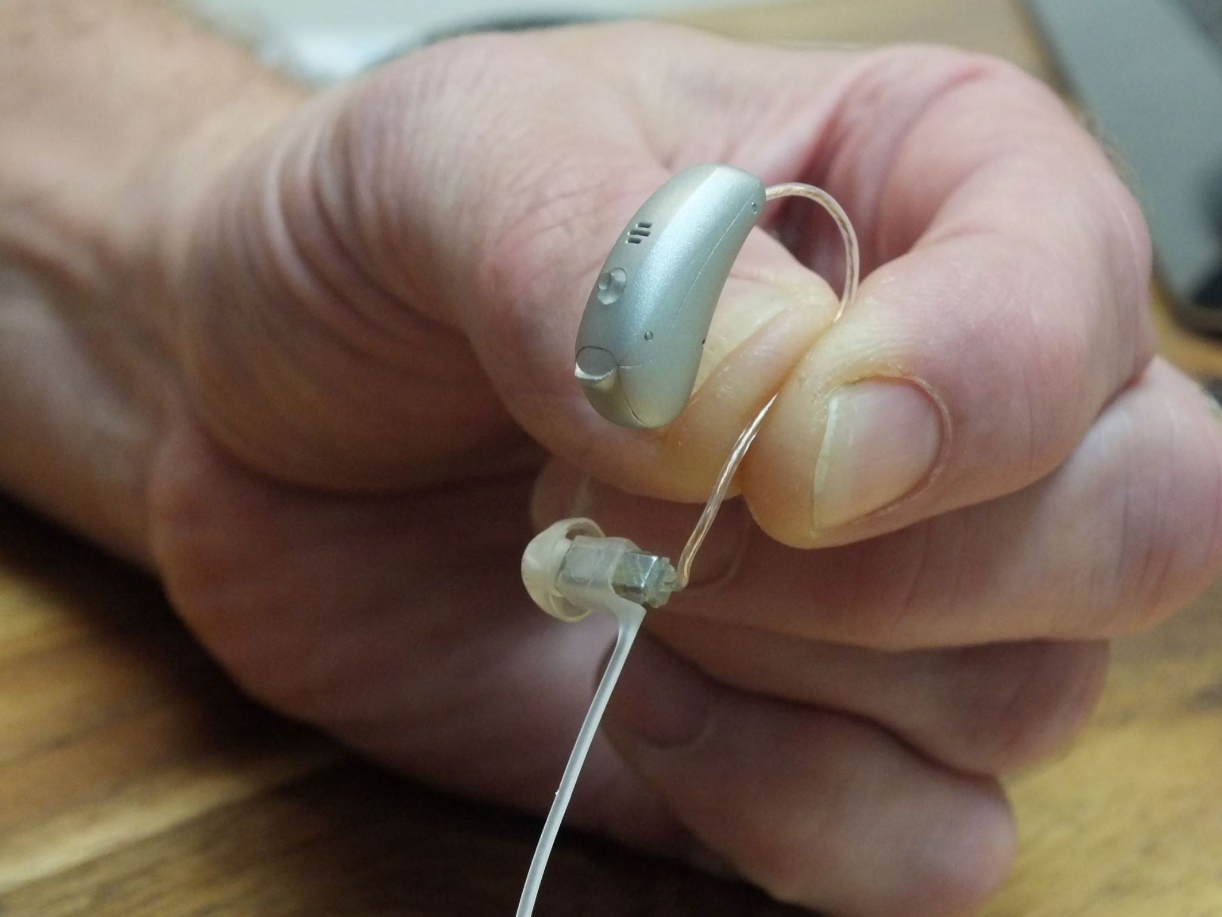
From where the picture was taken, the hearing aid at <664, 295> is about 16.6cm away.
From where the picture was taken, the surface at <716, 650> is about 24.4cm away.
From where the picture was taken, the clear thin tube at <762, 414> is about 17.9cm away.
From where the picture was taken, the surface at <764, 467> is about 18.0cm away.
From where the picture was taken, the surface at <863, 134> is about 26.4cm away.
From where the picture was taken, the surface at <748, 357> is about 17.9cm away.
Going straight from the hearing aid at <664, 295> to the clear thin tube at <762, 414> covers 1.9cm.
